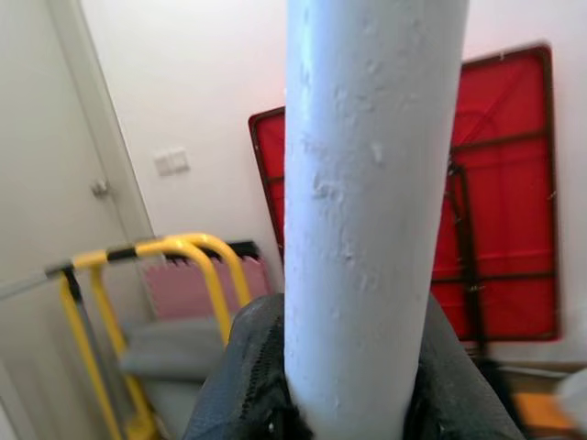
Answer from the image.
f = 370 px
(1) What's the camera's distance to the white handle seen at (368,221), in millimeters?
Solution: about 55 millimeters
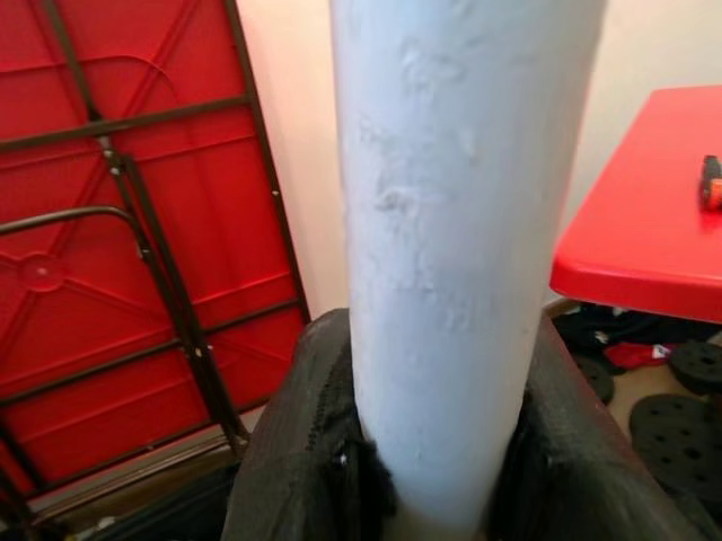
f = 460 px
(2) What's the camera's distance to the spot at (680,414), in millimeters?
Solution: about 996 millimeters
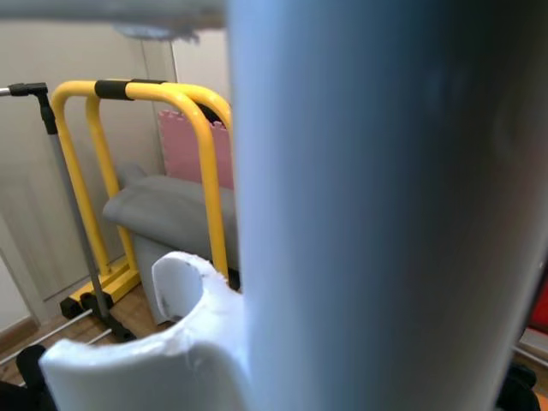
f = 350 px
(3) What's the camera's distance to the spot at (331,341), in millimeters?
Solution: about 124 millimeters
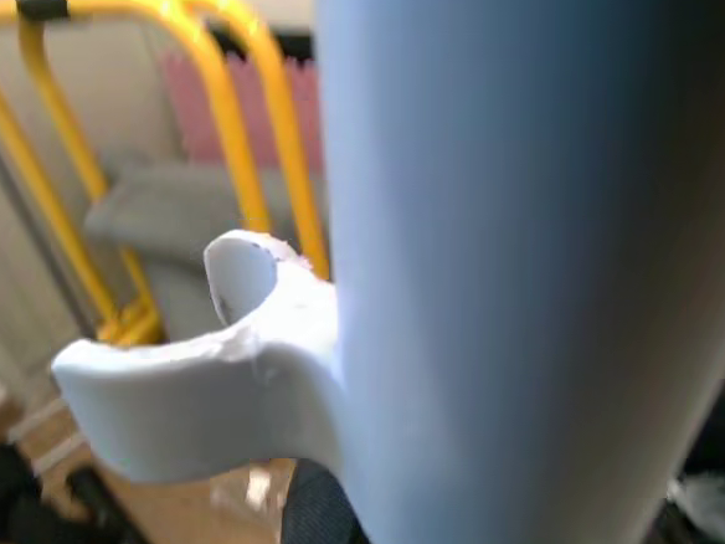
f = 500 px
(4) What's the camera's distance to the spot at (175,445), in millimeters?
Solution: about 64 millimeters
